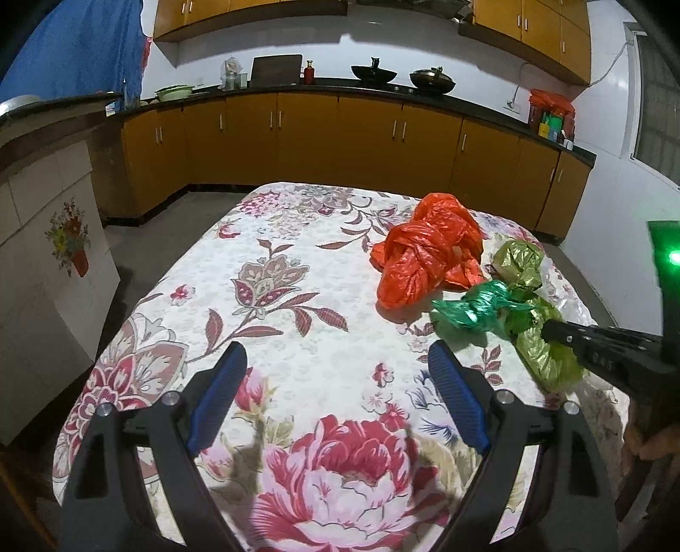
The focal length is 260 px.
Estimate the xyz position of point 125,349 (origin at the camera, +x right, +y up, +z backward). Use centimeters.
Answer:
(-17.9, -6.1, -15.9)

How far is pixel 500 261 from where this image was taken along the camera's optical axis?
248 millimetres

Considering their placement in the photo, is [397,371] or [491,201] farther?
[491,201]

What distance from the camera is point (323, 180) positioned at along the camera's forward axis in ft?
5.23

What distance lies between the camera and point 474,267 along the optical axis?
259mm

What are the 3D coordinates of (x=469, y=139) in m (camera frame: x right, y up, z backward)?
(0.799, 0.842, -1.285)

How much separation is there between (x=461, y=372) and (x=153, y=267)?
132.6 cm

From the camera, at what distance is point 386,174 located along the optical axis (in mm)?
1521

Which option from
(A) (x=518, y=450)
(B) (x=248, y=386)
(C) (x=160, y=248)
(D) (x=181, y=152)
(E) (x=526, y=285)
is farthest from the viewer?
(D) (x=181, y=152)

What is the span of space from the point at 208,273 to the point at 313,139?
145.3 cm

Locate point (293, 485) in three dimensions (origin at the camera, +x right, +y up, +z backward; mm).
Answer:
(-25, -117, -110)

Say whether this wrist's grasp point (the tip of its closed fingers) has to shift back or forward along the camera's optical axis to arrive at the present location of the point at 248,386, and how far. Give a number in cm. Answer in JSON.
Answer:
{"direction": "forward", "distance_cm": 2.8}

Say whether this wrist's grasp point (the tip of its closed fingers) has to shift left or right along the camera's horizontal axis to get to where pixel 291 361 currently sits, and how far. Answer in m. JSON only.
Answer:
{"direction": "left", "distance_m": 0.034}

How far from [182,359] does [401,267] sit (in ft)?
0.64

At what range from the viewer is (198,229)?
4.263ft

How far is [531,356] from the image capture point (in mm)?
176

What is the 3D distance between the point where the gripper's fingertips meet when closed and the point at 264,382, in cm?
7.1

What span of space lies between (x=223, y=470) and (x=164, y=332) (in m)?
0.13

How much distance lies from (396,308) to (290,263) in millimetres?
122

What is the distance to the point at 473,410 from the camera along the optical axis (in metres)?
0.07

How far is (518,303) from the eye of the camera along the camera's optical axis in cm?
20.0

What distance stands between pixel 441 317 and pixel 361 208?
231 mm

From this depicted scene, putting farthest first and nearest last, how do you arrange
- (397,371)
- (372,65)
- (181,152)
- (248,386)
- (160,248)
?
(181,152)
(372,65)
(160,248)
(397,371)
(248,386)

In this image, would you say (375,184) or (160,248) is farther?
(375,184)

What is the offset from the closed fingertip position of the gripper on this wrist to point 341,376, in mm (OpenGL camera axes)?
(3, -35, -43)

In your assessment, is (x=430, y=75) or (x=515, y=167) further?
(x=515, y=167)

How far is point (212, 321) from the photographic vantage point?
200 millimetres
